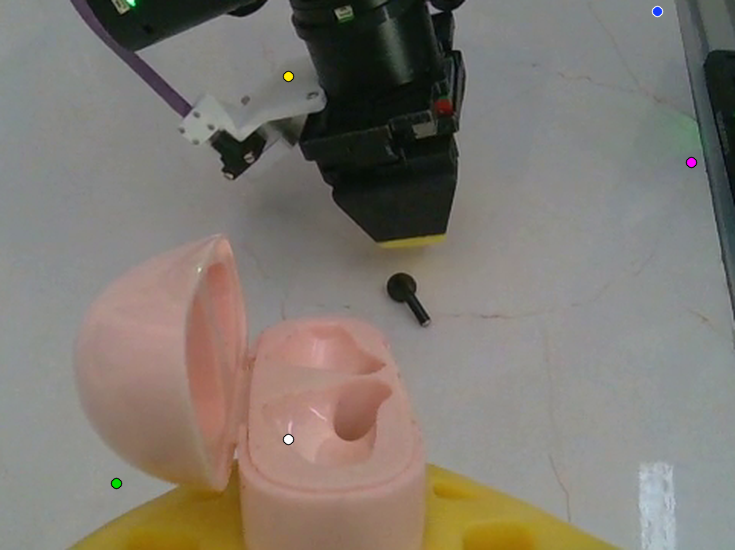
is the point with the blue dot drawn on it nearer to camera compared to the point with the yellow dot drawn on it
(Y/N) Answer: N
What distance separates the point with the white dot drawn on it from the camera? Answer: approximately 6.8 centimeters
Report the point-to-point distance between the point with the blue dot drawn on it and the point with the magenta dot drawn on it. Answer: approximately 20.0 centimeters
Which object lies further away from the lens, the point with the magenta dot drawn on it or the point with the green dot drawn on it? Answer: the point with the magenta dot drawn on it
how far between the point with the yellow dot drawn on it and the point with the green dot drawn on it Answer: approximately 21.2 centimeters
